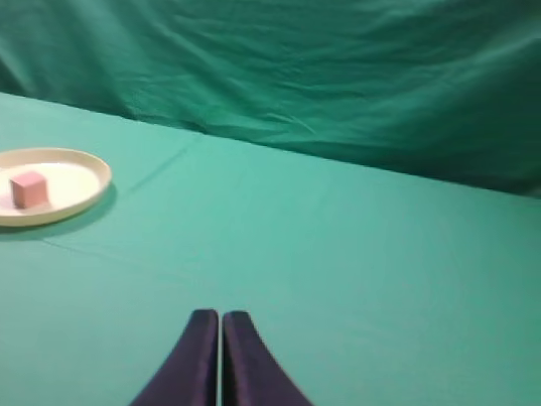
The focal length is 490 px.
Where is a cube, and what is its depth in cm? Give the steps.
Location: (28, 187)
Edge pixels: (11, 192), (47, 188)
Apparent size = sqrt((47 - 11)^2 + (192 - 188)^2) = 36 px
True size: about 4.0 cm
Depth = focal length * true size / apparent size = 490 * 4.0 / 36 = 54.4 cm
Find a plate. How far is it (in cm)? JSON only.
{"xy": [79, 180], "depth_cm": 63.4}
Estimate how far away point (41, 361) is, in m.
0.38
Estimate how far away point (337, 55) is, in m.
0.70
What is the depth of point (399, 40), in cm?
65.7
